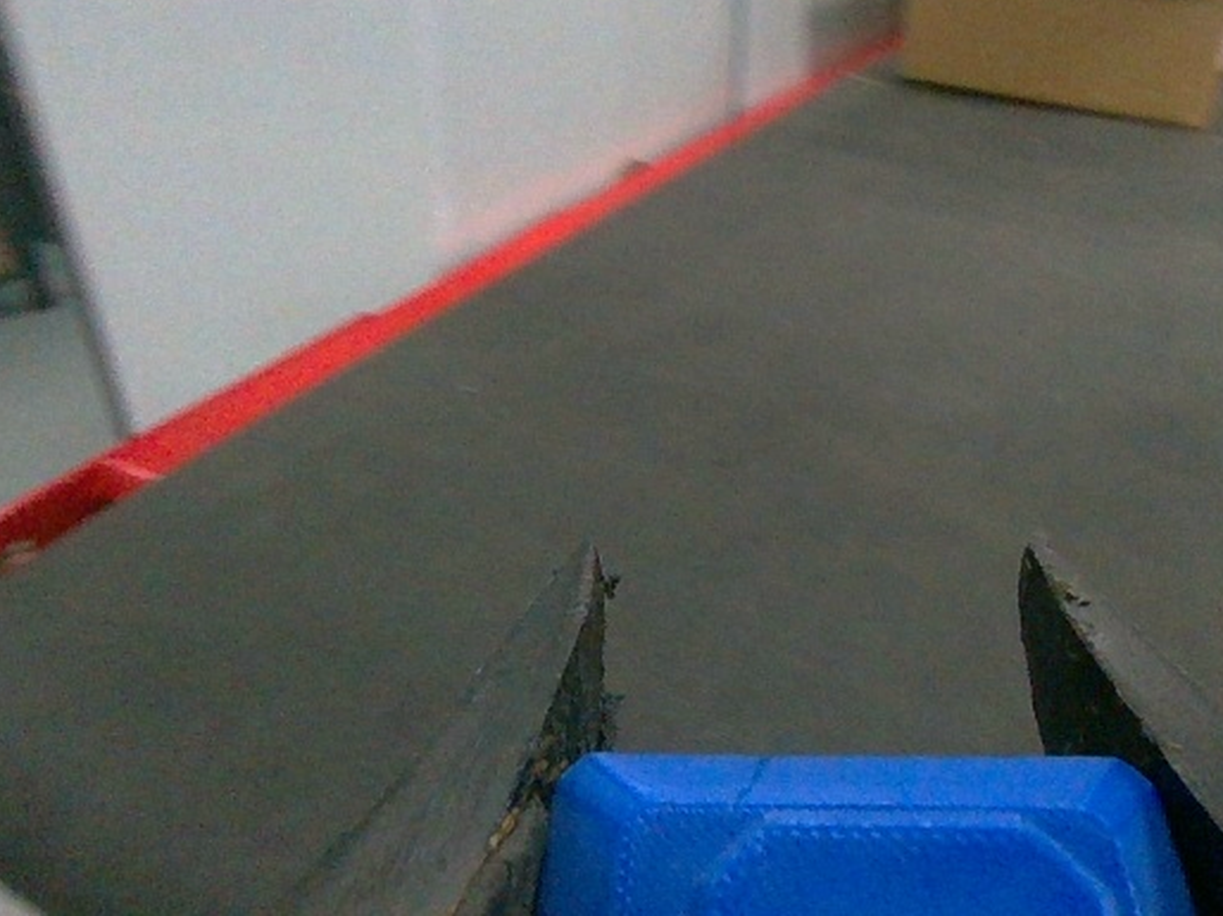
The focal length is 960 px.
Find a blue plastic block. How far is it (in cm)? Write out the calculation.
Pixel: (653, 833)
Endpoints: (550, 835), (1167, 835)
Size in pixels = 1167 - 550 = 617 px
Physical size ≈ 4.3 cm
Depth = focal length * physical size / size in pixels = 960 * 4.3 / 617 = 6.7 cm
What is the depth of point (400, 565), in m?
0.502
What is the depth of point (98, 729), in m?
0.409
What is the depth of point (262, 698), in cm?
42.5
